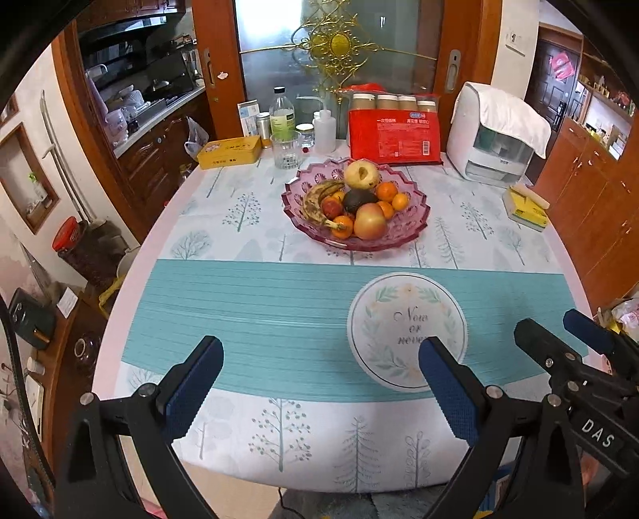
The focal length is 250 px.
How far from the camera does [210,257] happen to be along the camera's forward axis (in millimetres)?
447

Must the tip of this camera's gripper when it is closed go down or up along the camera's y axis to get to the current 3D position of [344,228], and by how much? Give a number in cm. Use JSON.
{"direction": "up", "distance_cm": 10.9}

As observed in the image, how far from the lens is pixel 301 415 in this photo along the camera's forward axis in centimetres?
28.9

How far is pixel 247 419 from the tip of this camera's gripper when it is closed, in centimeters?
24.7

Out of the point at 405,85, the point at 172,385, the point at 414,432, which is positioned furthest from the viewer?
the point at 405,85

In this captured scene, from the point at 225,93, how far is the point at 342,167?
499 mm

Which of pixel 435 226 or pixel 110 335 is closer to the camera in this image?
pixel 110 335

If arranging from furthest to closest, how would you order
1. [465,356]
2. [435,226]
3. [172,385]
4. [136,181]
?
[136,181] → [435,226] → [465,356] → [172,385]

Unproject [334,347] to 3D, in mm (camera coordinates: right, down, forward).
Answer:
(24, 112, 347)

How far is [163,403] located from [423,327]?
0.372m

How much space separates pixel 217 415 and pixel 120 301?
324 mm

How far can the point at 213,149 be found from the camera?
0.627 metres

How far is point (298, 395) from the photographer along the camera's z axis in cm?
30.6

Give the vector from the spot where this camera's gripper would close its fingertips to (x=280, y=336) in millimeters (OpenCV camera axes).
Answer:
(-56, 64, 226)

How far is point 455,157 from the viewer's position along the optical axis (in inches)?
23.98

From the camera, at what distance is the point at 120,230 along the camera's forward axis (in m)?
1.110

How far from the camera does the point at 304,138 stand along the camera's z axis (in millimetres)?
668

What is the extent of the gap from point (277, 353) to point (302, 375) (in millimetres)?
49

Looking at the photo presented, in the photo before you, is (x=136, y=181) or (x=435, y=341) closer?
(x=435, y=341)

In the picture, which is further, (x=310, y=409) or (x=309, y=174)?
(x=309, y=174)

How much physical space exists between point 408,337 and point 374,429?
0.488ft

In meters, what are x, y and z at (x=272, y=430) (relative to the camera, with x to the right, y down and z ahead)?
(-0.061, 0.214, 0.276)

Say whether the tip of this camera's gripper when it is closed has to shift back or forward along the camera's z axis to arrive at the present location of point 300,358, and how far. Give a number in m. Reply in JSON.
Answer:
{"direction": "forward", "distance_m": 0.207}

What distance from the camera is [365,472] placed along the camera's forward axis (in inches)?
9.37

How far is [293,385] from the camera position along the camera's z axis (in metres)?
0.314

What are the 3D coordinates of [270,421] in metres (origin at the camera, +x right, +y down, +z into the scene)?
(-0.064, 0.204, 0.284)

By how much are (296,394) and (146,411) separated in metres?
0.282
